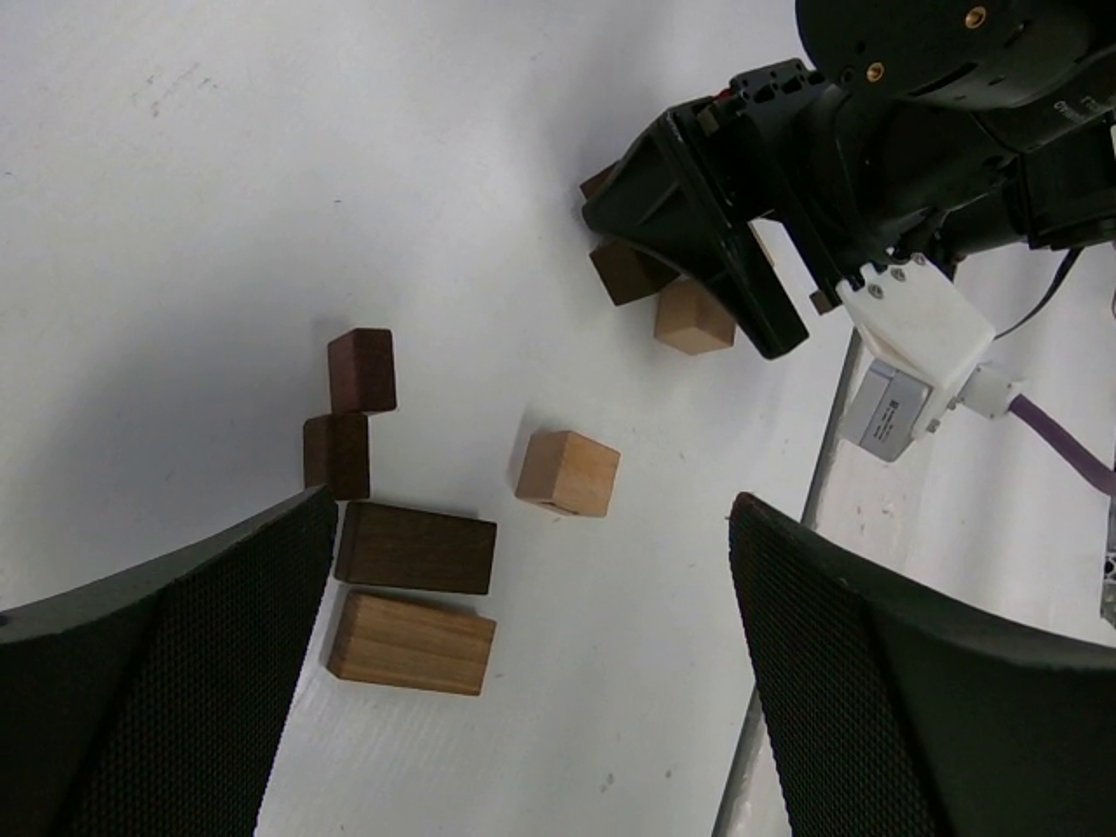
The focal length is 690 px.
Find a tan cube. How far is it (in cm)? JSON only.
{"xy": [567, 473], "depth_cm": 28.2}
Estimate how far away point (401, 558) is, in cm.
25.3
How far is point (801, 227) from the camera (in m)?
0.246
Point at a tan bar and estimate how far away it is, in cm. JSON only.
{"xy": [410, 642], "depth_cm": 25.3}
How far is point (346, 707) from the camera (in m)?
0.250
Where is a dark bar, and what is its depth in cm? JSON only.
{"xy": [415, 546], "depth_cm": 25.7}
